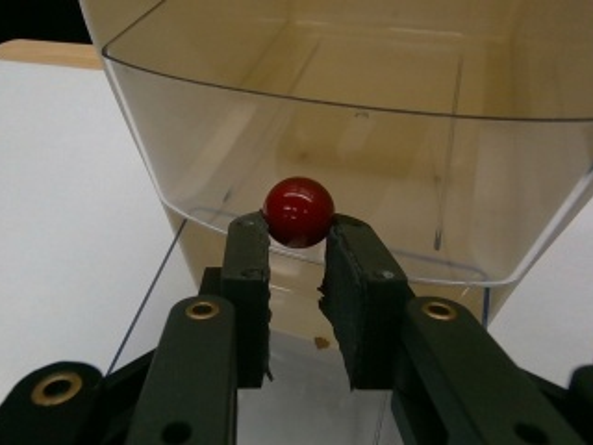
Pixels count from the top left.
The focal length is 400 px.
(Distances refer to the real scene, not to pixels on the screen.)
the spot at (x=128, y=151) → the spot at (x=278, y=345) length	22.0 cm
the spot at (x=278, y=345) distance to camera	22.0 cm
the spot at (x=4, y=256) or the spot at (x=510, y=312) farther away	the spot at (x=4, y=256)
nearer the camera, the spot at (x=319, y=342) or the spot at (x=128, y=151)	the spot at (x=319, y=342)
